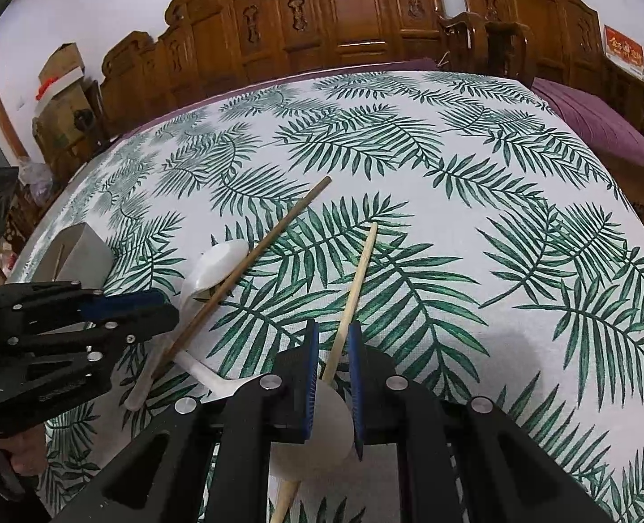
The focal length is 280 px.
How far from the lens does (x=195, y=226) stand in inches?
9.53

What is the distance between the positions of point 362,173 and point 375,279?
0.11m

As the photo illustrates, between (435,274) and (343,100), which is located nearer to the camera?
(435,274)

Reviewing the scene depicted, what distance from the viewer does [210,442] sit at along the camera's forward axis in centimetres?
6.2

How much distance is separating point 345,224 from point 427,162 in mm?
105

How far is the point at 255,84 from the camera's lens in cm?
102.6

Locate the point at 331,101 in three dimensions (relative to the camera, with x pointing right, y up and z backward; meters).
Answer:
(0.012, 0.243, -0.369)

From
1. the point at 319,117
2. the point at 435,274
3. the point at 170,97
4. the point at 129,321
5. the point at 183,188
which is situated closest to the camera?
the point at 129,321

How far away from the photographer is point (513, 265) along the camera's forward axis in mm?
146

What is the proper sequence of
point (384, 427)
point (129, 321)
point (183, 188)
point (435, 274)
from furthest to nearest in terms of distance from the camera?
1. point (183, 188)
2. point (435, 274)
3. point (129, 321)
4. point (384, 427)

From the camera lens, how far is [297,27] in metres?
0.86

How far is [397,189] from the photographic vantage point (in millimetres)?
211

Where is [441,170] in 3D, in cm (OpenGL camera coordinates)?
(10.4, 8.0, -21.6)

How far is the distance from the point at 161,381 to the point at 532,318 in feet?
0.77

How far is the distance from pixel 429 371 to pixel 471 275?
0.07 metres

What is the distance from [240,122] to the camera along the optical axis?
39.7cm

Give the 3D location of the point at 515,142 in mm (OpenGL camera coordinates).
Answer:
(212, 133, -227)

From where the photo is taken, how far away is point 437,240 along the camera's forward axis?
0.17 m

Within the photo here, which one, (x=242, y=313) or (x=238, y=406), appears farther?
(x=242, y=313)

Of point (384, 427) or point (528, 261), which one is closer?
point (384, 427)

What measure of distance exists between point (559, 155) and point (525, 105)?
157mm

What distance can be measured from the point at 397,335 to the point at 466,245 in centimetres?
7.9

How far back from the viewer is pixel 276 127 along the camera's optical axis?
34.3 cm
